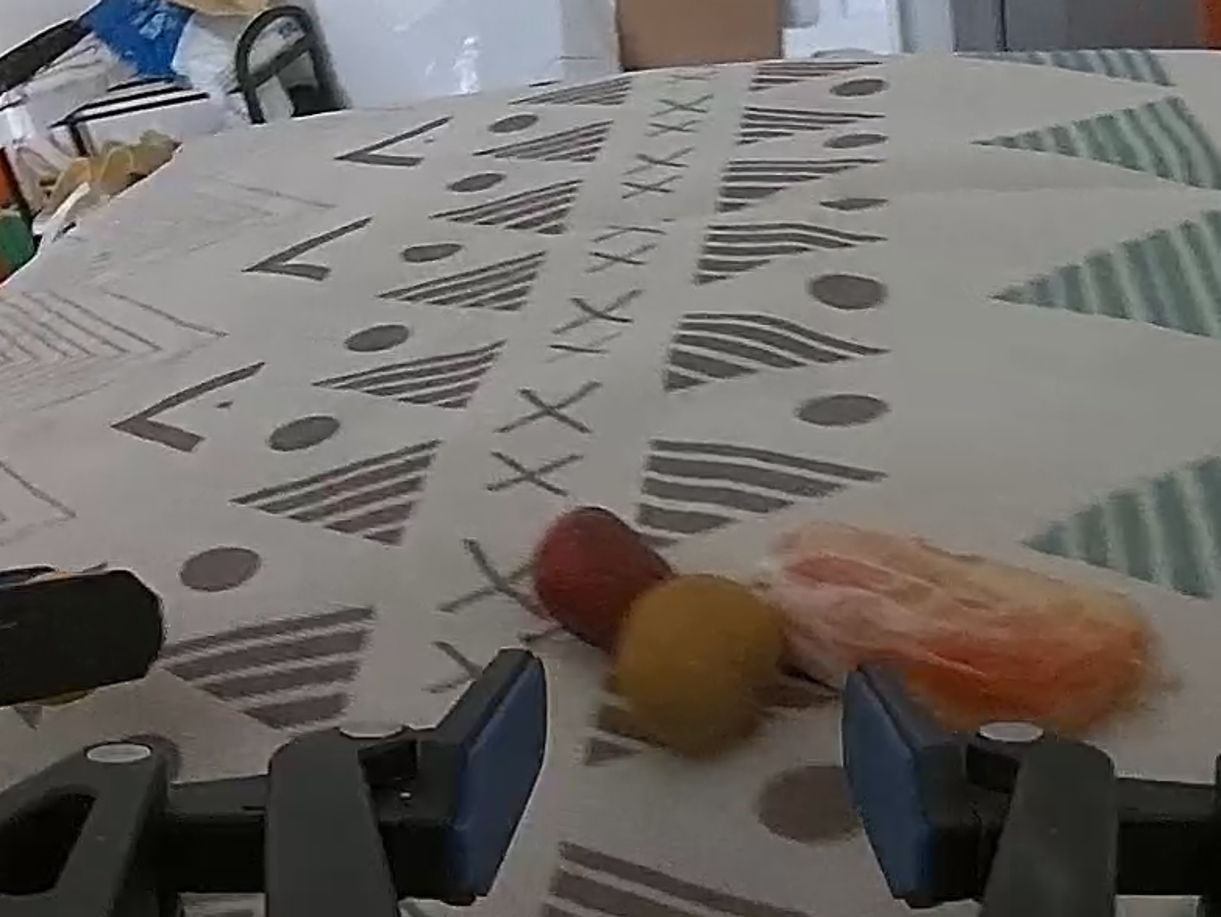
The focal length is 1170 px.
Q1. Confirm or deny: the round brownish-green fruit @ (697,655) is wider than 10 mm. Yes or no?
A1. yes

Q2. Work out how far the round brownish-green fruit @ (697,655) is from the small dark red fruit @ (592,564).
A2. ~27 mm

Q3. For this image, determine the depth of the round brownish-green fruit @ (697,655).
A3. ~174 mm

